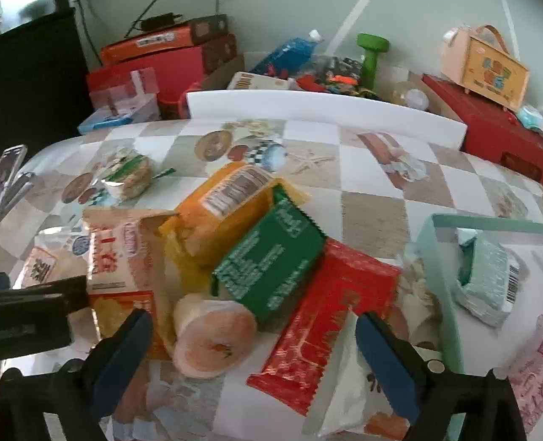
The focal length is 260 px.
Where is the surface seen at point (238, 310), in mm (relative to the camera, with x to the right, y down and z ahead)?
(-16, 44, 120)

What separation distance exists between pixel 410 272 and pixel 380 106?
229 millimetres

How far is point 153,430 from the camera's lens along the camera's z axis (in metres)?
0.099

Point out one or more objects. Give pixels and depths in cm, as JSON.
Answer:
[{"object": "round orange-topped bun", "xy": [214, 338], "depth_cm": 11.4}, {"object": "mint-green tray", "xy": [440, 277], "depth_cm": 13.9}]

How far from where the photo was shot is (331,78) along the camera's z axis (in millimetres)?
467

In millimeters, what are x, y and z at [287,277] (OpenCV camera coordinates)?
(9, 32, 146)

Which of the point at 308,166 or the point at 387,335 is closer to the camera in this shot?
the point at 387,335

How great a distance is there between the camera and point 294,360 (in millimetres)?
122

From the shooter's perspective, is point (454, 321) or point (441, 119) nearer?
point (454, 321)

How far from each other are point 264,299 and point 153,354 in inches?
2.69

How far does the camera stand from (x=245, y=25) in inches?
19.30

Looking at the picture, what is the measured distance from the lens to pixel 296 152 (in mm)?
259

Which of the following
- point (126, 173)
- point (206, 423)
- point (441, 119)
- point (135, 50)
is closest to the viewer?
point (206, 423)

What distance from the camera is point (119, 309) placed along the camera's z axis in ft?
0.364

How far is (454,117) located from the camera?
0.315 m

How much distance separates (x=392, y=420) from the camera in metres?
0.086

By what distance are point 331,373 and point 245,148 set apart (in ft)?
0.738

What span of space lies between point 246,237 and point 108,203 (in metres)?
0.170
